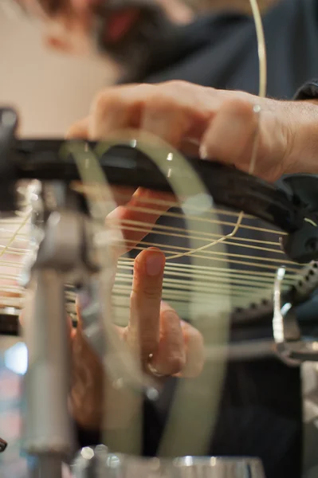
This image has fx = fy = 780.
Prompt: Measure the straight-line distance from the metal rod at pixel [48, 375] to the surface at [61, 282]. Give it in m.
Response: 0.054 m

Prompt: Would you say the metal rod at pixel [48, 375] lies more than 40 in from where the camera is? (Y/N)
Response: N

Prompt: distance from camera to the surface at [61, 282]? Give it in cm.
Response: 45.8 cm

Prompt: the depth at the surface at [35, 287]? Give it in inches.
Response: 18.0 in

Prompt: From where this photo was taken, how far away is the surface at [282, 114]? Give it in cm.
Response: 51.9 cm

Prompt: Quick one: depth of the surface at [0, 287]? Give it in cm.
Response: 66.3 cm

